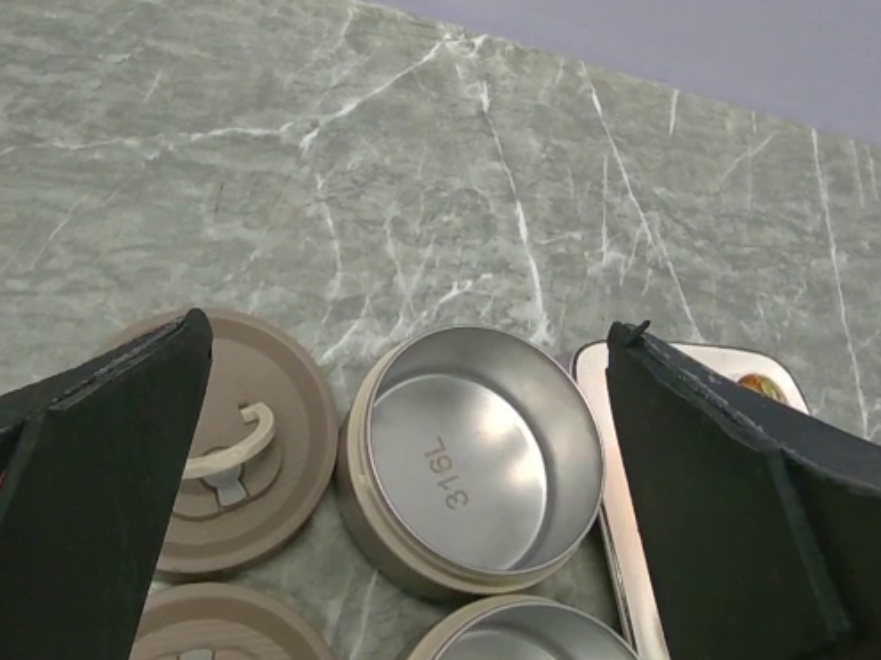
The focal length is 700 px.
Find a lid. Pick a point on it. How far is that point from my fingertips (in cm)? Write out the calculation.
Where the fingertips would meet: at (405, 334), depth: about 14.9 cm
Lid: at (264, 450), depth: about 29.9 cm
Forward = object depth - fingertip depth = 29.9 - 14.9 = 15.0 cm
Right of the fingertips: about -6.7 cm
Down from the fingertips: about 6.8 cm
Total distance = sqrt(forward^2 + right^2 + down^2) = sqrt(15.0^2 + (-6.7)^2 + 6.8^2) = 17.8 cm
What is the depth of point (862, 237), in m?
0.566
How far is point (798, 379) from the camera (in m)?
0.452
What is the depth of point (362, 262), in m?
0.390
